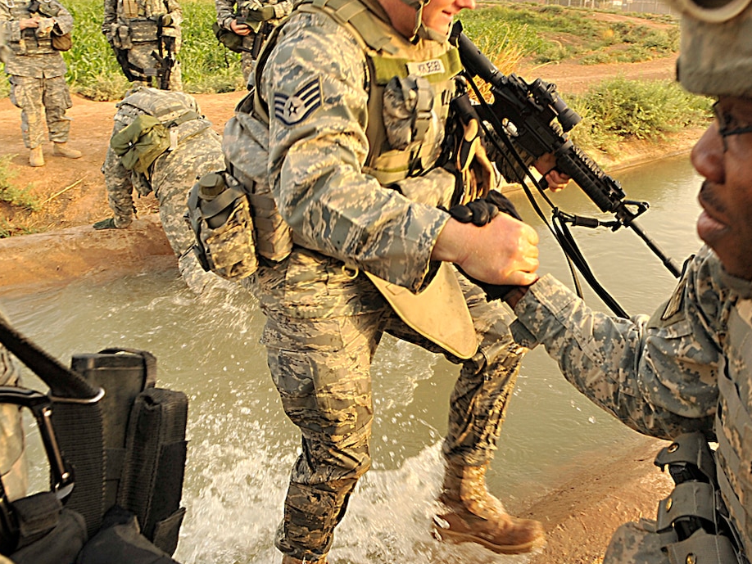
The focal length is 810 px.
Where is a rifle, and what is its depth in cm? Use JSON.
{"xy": [546, 135], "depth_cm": 191.7}
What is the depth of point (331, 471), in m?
1.739
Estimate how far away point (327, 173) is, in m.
1.446
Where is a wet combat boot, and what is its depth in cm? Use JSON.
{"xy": [481, 515], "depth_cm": 206.2}
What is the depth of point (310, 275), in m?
1.699
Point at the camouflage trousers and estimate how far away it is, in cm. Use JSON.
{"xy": [340, 382], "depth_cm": 169.2}
